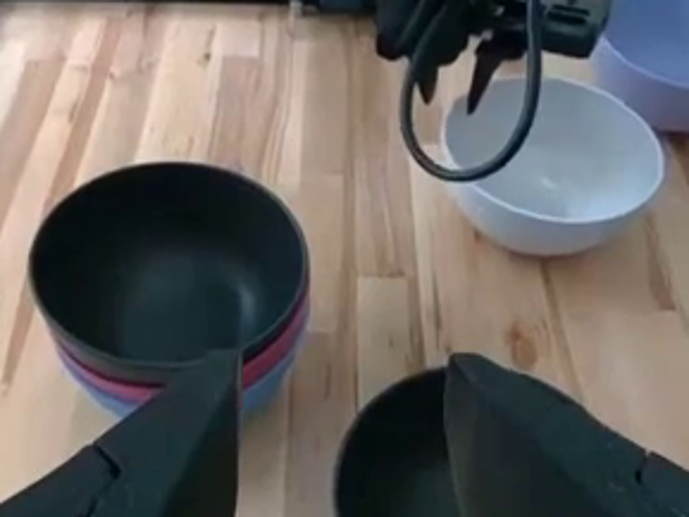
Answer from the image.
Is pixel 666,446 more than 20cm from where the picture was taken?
Yes.
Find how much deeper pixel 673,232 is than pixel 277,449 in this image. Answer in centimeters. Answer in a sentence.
The camera's distance to pixel 673,232 is greater than its distance to pixel 277,449 by 13.8cm.
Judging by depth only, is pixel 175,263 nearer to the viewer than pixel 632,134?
Yes.
